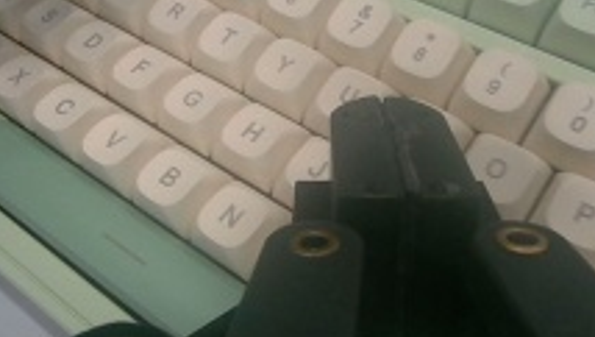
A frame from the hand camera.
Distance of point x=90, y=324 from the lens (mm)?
About 134 mm.
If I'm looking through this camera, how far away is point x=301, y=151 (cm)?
It's roughly 13.5 cm from the lens.
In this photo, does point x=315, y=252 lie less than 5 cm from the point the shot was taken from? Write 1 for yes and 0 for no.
0
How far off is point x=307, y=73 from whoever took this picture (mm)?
It's 145 mm away.
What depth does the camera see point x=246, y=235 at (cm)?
12.8 cm or so.
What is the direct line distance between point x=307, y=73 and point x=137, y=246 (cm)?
Around 5.5 cm.
